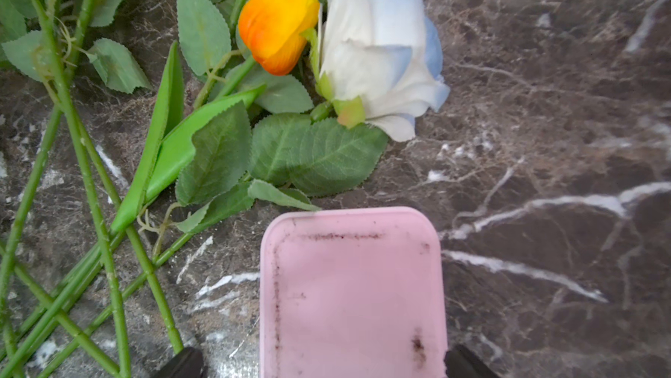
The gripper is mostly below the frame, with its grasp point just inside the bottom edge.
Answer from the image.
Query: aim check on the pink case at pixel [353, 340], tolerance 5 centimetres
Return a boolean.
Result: True
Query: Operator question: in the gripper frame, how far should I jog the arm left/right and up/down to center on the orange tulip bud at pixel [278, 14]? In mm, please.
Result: Left by 22 millimetres, up by 116 millimetres.
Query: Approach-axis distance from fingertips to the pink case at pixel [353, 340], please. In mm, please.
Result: ~22 millimetres.
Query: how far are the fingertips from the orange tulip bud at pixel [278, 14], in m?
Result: ~0.152 metres.
